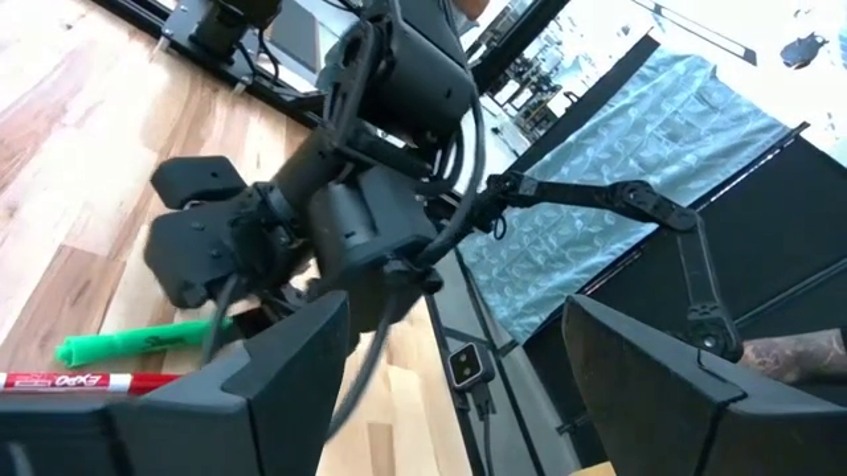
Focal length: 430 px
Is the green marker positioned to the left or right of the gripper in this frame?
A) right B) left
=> B
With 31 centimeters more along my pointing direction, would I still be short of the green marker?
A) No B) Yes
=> A
